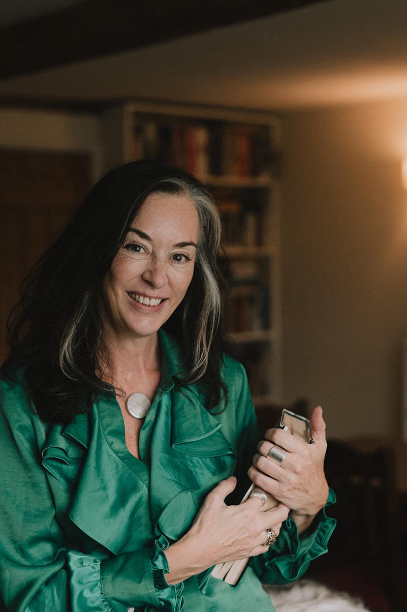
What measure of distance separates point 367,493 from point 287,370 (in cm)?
334

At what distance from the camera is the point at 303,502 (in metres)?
1.46

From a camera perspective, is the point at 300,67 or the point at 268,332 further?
the point at 268,332

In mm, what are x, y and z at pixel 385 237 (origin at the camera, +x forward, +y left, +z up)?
(5387, -1132, 424)

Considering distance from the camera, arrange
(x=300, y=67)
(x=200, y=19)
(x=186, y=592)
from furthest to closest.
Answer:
(x=300, y=67) > (x=200, y=19) > (x=186, y=592)

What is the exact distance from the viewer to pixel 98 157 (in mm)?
5507

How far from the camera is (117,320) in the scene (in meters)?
1.48

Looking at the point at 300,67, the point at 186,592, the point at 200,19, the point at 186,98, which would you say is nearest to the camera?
the point at 186,592

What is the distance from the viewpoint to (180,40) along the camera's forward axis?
12.1 feet

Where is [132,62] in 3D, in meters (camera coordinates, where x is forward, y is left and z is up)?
(4.12, 0.34, 1.15)

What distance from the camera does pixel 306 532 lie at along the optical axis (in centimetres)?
154

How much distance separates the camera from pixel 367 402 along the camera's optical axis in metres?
5.57

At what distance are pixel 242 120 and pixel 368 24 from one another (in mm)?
2404

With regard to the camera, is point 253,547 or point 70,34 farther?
point 70,34

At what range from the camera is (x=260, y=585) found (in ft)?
4.99

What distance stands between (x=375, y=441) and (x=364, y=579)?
1081 millimetres

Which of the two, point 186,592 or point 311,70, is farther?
point 311,70

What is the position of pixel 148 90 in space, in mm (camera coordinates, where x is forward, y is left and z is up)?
(4982, 319, 1237)

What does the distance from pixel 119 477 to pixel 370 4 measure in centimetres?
239

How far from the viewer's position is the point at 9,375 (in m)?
1.38

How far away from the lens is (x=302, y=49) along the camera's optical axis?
393 cm

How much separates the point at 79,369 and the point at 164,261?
23cm

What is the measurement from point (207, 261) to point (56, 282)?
30cm
